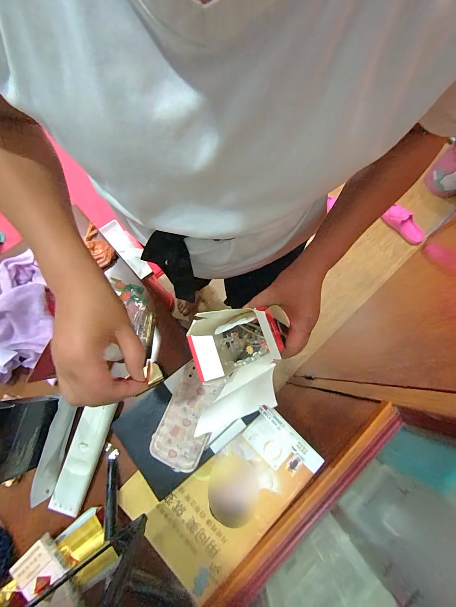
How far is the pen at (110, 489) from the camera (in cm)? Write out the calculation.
Edges: (114, 448), (109, 541)
Physical size across the line of sight ≈ 14.5 cm
Apparent size = √((114 - 109)² + (541 - 448)²) = 93 px
Focal length ≈ 270 px
Depth = focal length × physical size / apparent size = 270 × 14.5 / 93 = 42.1 cm
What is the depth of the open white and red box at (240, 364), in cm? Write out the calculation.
Edges: (217, 310), (217, 435)
Physical size across the line of sight ≈ 15.2 cm
Apparent size = 435 - 310 = 125 px
Depth = focal length × physical size / apparent size = 270 × 15.2 / 125 = 32.8 cm
